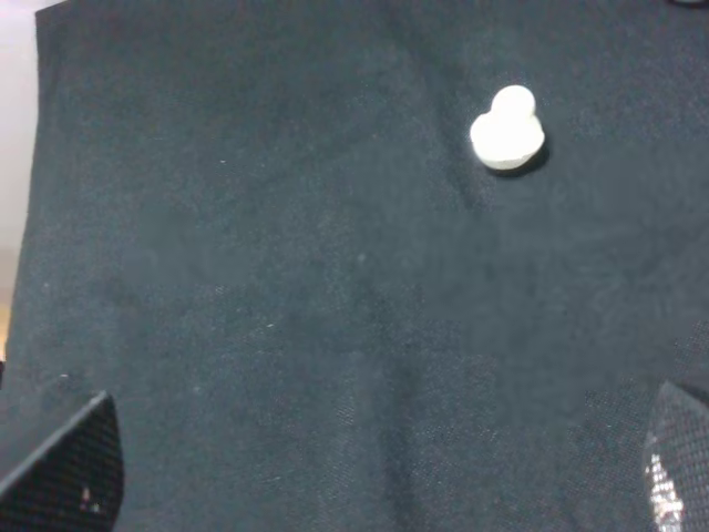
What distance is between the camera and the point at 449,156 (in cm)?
46.4

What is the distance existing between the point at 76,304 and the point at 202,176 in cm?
12.2

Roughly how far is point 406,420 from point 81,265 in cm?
24.3

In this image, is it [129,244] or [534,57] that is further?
[534,57]

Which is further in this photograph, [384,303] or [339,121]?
[339,121]

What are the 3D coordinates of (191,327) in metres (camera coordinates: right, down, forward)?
(-0.100, 0.040, 0.417)

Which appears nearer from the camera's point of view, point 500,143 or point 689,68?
point 500,143

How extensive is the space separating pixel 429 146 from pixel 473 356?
0.16 m

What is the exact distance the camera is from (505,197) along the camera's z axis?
0.44 meters

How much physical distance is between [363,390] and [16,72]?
1.618ft

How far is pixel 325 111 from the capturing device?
0.50 metres

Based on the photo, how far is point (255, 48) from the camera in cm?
55.1

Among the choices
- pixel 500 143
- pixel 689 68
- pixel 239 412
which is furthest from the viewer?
pixel 689 68

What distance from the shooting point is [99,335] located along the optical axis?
1.386ft

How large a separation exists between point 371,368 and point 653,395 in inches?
5.93

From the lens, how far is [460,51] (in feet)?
1.70

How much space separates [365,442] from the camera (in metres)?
0.36

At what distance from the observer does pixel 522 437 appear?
0.35m

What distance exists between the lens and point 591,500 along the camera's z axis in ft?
1.10

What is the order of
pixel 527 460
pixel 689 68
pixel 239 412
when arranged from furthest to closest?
pixel 689 68
pixel 239 412
pixel 527 460

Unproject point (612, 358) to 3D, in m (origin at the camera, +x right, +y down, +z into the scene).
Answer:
(0.142, 0.053, 0.373)

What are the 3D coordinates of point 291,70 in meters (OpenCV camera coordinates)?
(-0.049, -0.151, 0.532)
